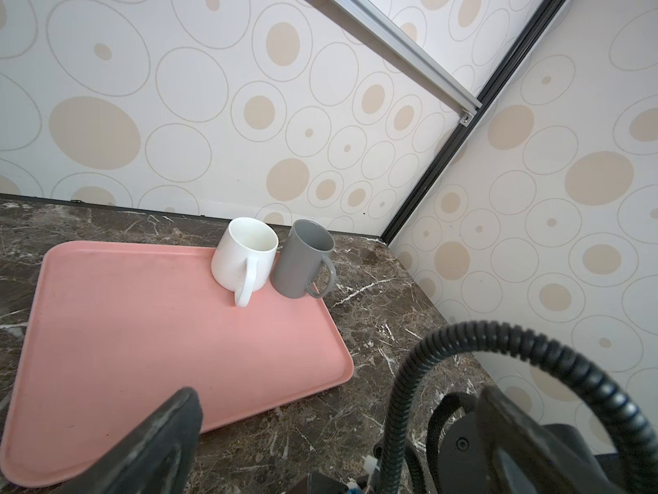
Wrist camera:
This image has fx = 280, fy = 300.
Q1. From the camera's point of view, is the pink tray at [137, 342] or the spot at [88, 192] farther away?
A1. the spot at [88, 192]

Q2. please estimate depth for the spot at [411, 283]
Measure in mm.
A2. about 770 mm

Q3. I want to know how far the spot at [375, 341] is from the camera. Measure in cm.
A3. about 53.4 cm

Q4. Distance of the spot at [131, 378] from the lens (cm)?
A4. about 30.5 cm

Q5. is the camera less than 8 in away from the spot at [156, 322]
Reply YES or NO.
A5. NO

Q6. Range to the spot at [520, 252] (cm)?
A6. about 66.3 cm

